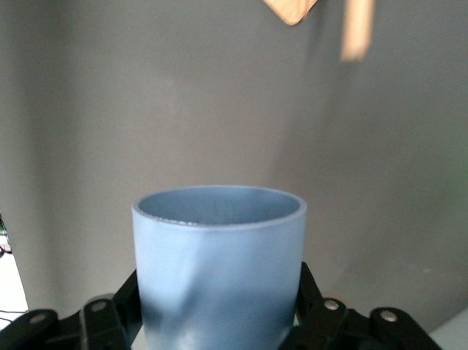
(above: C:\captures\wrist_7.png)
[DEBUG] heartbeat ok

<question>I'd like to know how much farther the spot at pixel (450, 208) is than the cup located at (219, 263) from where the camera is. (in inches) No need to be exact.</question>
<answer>18</answer>
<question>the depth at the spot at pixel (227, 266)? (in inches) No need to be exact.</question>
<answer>4</answer>
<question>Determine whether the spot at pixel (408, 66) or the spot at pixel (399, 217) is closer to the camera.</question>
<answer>spot at pixel (408, 66)</answer>
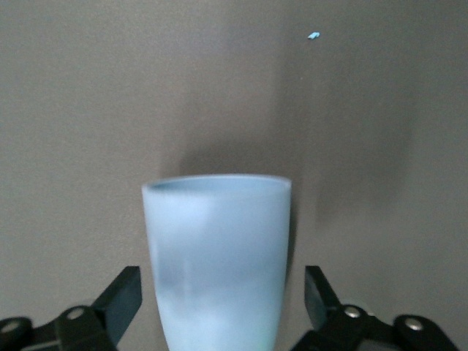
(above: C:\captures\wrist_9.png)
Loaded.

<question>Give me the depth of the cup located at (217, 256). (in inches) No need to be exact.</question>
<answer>5</answer>
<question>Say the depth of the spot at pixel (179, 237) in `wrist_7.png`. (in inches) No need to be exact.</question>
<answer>4</answer>
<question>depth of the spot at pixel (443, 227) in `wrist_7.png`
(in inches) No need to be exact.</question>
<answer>23</answer>
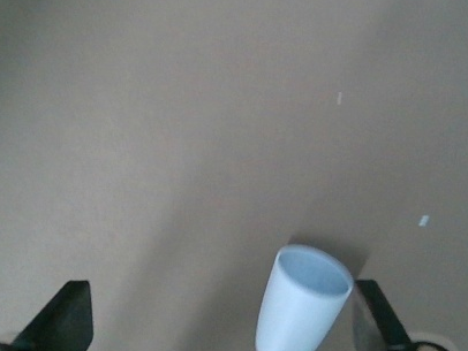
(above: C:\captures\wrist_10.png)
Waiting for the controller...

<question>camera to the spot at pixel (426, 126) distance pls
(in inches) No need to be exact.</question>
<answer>17</answer>
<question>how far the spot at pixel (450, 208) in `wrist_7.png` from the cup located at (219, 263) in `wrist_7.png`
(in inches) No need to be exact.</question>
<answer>25</answer>
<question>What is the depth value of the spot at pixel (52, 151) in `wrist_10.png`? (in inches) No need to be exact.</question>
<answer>19</answer>
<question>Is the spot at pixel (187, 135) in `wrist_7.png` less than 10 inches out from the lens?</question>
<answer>no</answer>
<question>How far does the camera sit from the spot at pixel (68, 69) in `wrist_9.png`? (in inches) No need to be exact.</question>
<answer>7</answer>
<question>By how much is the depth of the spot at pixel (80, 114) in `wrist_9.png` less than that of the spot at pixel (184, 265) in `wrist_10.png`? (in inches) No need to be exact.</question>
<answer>12</answer>
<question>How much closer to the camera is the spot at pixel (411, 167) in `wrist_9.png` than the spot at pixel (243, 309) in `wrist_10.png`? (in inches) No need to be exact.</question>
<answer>12</answer>
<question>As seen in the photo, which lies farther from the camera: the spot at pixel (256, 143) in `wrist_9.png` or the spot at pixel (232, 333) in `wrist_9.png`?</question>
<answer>spot at pixel (256, 143) in `wrist_9.png`</answer>
